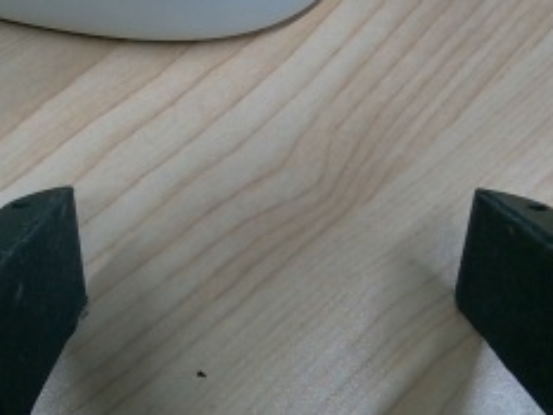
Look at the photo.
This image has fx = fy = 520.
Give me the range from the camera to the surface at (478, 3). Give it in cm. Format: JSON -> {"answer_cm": 14.6}
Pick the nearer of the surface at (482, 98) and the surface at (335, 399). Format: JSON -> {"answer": "surface at (335, 399)"}
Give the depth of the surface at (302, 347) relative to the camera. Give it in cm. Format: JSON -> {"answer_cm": 9.8}
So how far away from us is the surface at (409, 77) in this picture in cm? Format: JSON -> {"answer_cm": 13.2}
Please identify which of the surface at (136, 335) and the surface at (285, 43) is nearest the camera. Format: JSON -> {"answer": "surface at (136, 335)"}
